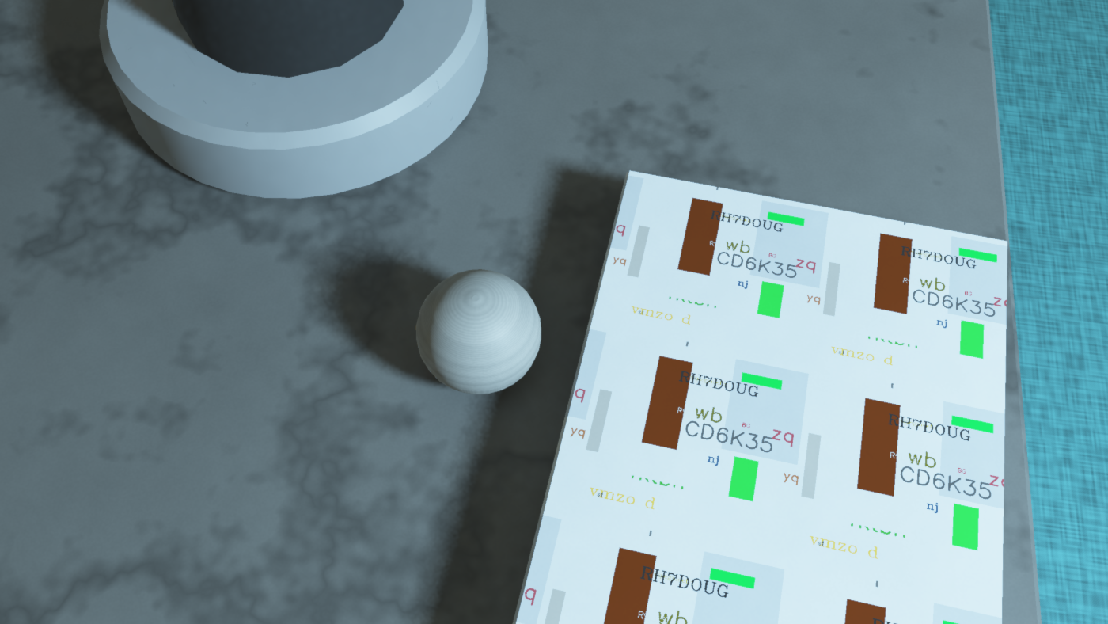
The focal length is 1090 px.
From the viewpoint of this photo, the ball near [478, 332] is 32.9 cm away.
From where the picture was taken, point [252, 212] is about 39.8 cm away.
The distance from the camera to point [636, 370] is 33.9 cm.
